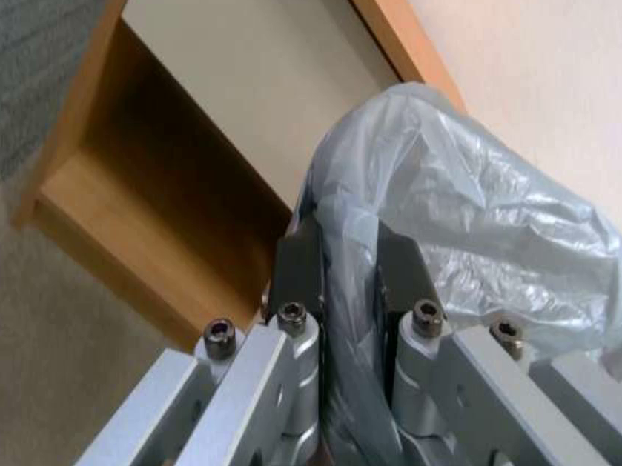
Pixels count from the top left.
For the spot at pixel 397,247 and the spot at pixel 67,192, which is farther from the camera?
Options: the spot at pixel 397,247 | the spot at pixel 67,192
the spot at pixel 67,192

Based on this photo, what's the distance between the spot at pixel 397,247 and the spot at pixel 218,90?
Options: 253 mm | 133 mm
253 mm

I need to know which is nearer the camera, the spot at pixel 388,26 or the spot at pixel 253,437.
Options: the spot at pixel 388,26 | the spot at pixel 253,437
the spot at pixel 253,437

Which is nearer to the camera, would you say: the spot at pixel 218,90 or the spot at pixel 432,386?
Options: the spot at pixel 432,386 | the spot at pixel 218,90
the spot at pixel 432,386

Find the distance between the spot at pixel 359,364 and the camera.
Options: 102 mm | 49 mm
102 mm

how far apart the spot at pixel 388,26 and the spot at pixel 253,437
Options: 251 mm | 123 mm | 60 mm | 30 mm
251 mm

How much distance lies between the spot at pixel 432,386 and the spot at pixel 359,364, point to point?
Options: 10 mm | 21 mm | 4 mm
21 mm

